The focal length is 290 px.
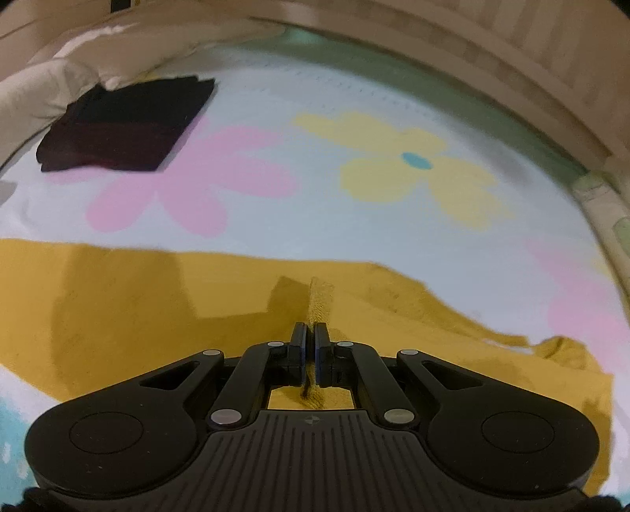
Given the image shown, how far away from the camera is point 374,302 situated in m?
0.209

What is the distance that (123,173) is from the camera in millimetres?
236

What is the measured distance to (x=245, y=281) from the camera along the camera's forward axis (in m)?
0.195

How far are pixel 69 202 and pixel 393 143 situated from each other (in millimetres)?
398

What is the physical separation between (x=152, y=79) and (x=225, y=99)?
0.550 ft

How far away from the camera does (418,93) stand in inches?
21.68

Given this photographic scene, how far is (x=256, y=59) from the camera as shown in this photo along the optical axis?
1.574 ft

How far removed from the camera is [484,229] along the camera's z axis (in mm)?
301

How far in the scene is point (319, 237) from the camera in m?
0.238

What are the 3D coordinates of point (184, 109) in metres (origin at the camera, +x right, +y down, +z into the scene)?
(-0.160, -0.194, 0.304)

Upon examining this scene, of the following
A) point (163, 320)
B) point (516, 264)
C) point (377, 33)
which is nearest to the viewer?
point (163, 320)

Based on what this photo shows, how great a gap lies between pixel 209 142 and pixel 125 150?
0.094m

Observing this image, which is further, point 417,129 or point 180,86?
point 417,129

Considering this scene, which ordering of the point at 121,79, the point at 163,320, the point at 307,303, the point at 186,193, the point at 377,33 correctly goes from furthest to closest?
the point at 377,33 > the point at 121,79 > the point at 186,193 > the point at 307,303 > the point at 163,320

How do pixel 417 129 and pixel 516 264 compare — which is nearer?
pixel 516 264

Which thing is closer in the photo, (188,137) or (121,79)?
(188,137)

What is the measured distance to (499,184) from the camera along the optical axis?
0.388m

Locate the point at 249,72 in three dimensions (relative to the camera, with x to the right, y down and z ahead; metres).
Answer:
(-0.111, -0.342, 0.431)

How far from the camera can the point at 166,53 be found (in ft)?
1.318

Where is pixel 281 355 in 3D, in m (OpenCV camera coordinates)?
(-0.011, 0.033, 0.102)

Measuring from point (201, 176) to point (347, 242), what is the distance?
14.9cm

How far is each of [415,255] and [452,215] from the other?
0.316ft

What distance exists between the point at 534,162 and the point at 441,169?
42.1 cm
